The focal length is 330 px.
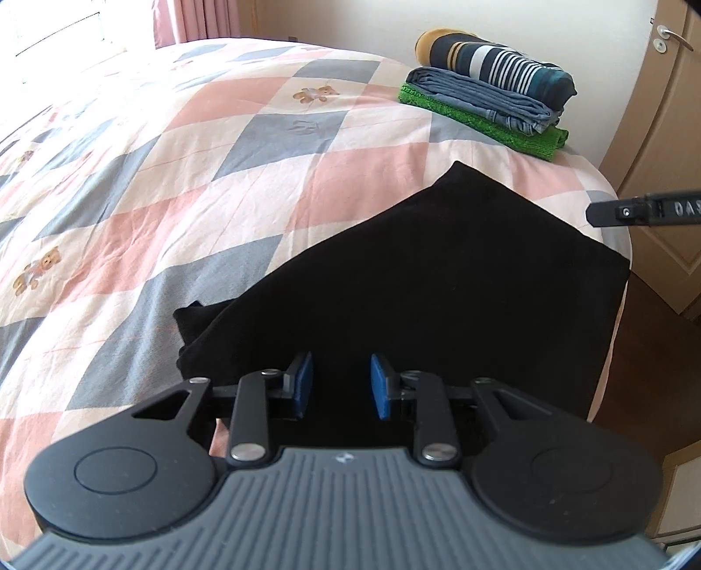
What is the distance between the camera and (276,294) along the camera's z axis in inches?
7.14

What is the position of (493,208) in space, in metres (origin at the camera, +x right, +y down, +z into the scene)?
(0.124, -0.060, 0.249)

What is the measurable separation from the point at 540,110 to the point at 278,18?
6.642 feet

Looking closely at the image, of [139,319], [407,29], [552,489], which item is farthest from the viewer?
[407,29]

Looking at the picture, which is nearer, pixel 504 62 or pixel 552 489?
pixel 552 489

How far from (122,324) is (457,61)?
0.553 m

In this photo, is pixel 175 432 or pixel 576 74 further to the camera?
pixel 576 74

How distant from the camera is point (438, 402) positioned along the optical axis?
0.081m

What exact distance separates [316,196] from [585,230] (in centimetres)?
31.3

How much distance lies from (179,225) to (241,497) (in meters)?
0.307

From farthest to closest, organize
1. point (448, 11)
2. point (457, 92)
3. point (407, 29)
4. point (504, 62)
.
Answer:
point (407, 29), point (448, 11), point (457, 92), point (504, 62)

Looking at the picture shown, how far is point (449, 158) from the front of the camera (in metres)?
0.379

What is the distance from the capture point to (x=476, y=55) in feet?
1.247

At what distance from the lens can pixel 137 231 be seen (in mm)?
301

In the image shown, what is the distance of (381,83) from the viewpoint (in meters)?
0.540

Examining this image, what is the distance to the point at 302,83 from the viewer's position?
1.565 feet

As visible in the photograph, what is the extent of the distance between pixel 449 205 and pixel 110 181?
16.47 inches

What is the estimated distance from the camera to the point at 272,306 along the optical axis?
178mm

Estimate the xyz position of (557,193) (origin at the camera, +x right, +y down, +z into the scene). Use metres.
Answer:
(0.279, -0.115, 0.353)

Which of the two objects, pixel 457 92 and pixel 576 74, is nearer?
pixel 457 92

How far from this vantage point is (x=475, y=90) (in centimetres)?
41.2

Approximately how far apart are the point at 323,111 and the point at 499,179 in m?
0.267

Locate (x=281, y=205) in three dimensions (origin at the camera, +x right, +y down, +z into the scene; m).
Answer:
(-0.061, -0.071, 0.301)
